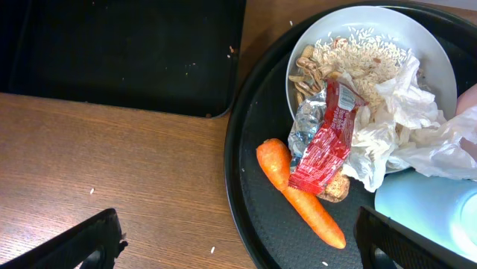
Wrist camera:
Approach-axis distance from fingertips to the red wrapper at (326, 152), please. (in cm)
It's 11 centimetres.
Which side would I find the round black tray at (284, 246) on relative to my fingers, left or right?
Right, as far as I can tell.
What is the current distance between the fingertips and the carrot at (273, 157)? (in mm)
144 millimetres in a straight line.
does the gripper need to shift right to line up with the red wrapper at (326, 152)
Yes.
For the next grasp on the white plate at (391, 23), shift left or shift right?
My answer: right.
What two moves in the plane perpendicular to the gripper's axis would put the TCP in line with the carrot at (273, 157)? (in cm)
The in-plane displacement from the gripper axis to the carrot at (273, 157) amounts to 3 centimetres to the right and 5 centimetres down.
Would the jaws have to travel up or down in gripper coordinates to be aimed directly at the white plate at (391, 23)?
For pointing at the white plate at (391, 23), the required vertical shift in the end effector's frame is up.
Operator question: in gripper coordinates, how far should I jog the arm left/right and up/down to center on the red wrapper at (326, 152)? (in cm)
To line the gripper up with the red wrapper at (326, 152) in its own frame, it should move 8 centimetres to the right and 3 centimetres down.
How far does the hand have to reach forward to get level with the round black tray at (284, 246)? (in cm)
Something like 11 centimetres.
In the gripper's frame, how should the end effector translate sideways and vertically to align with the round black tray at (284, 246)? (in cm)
Go 5 centimetres to the right and 15 centimetres down.
